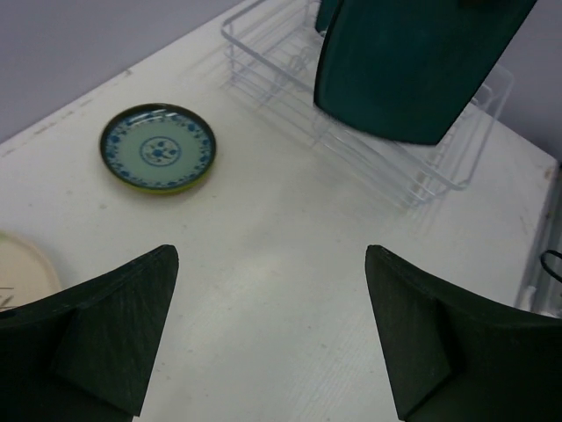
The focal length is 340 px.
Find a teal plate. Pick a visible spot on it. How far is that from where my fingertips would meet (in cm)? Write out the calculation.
Where the fingertips would meet: pixel (269, 253), depth: about 14.9 cm
Teal plate: pixel (159, 147), depth: about 47.2 cm
Forward = object depth - fingertip depth = 47.2 - 14.9 = 32.3 cm
Right of the fingertips: about -16.5 cm
Down from the fingertips: about -11.0 cm
Distance = sqrt(forward^2 + right^2 + down^2) = sqrt(32.3^2 + (-16.5)^2 + (-11.0)^2) = 37.9 cm
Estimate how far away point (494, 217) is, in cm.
57.3
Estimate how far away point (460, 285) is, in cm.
49.9
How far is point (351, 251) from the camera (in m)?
0.48
